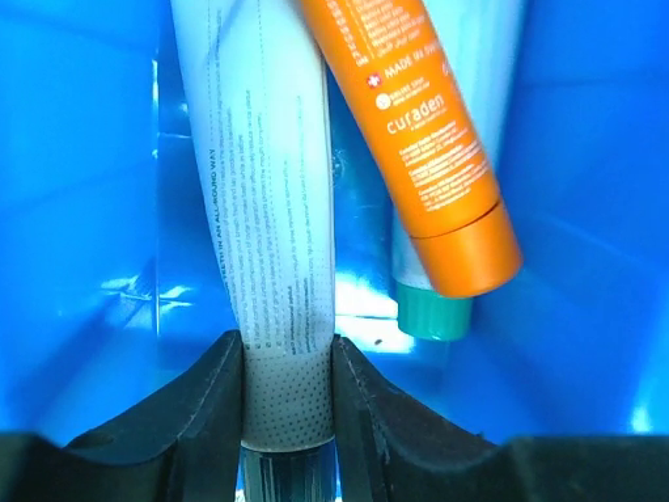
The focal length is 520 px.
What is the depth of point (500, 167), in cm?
17.6
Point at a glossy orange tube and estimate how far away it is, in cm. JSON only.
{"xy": [365, 16], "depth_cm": 11.5}
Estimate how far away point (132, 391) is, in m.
0.192
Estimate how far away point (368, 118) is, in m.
0.129
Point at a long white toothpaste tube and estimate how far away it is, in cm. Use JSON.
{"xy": [249, 59], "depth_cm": 11.7}
